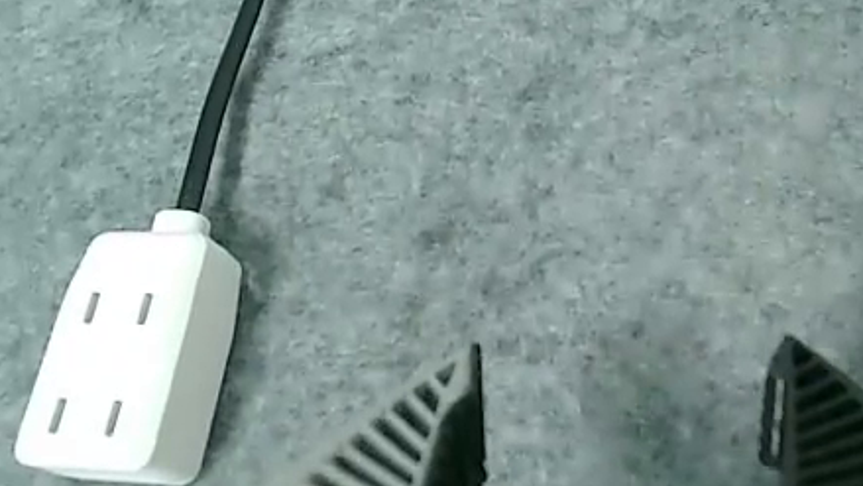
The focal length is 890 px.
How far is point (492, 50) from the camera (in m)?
0.194
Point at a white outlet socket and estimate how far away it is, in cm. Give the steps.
Position in the image: (124, 357)
Endpoints: (101, 481), (169, 211)
Apparent size = √((169 − 101)² + (481 − 211)²) = 278 px
Physical size ≈ 5.0 cm
Depth = focal length × physical size / apparent size = 890 × 5.0 / 278 = 16.0 cm
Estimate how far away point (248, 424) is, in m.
0.168
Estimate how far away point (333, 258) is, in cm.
17.9
